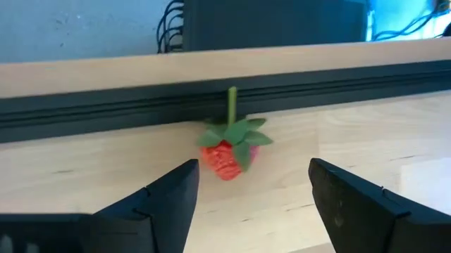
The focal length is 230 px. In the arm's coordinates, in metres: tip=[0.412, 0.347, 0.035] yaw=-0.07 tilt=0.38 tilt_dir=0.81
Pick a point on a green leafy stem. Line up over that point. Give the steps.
Green leafy stem: pixel (238, 131)
Going straight down, the gripper lands at: (242, 164)
Offset right in the image: about -0.001 m
Offset up in the image: about 0.017 m
Image right, in the arm's axes = (cos(yaw), sin(yaw)) = (cos(-0.07), sin(-0.07)) = (0.998, -0.070)
Image up, in the arm's axes = (-sin(yaw), cos(yaw)) = (0.070, 0.998)
Move = offset right * image right + offset up * image up = -0.001 * (0.998, -0.070) + 0.017 * (0.070, 0.998) = (0.000, 0.017) m
New position = tip + move = (0.412, 0.347) + (0.000, 0.017) = (0.412, 0.364) m
Length of the move = sqrt(0.000^2 + 0.017^2) = 0.017 m
Already lined up (within 0.02 m)? 0.017 < 0.02, so yes
